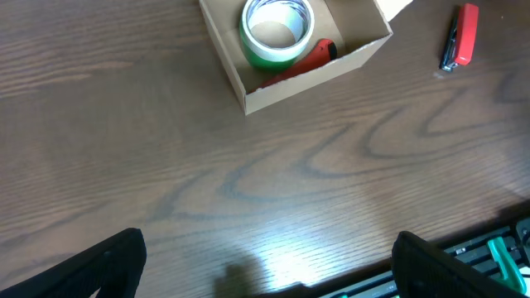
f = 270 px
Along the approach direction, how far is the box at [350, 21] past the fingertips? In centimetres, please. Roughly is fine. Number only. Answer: 35
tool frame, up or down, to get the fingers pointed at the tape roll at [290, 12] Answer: up
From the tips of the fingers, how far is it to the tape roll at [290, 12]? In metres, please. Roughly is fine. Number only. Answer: 0.35
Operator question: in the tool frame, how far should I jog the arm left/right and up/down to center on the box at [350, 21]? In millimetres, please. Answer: right by 118, up by 69
